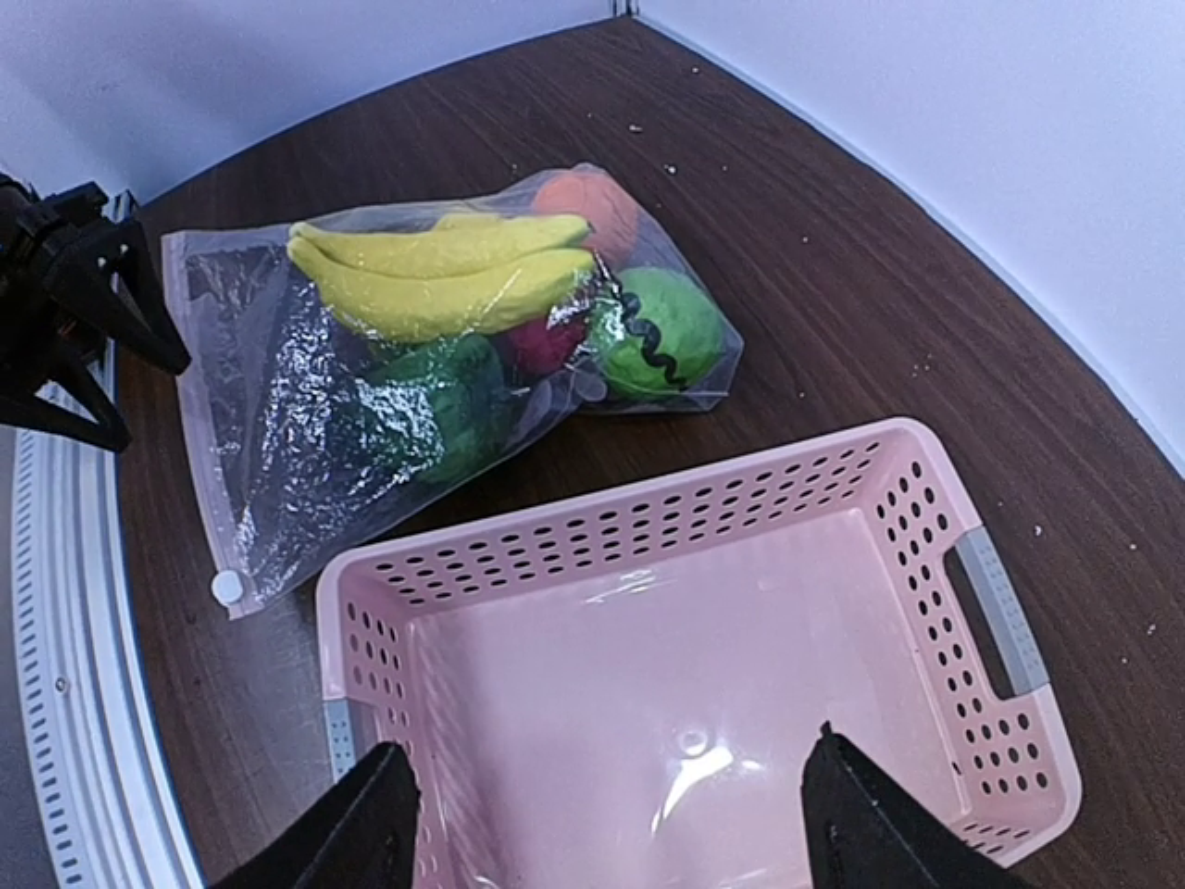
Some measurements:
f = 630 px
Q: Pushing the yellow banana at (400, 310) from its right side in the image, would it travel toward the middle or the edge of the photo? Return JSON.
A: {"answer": "the edge"}
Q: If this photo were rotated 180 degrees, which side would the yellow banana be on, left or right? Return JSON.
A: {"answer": "right"}
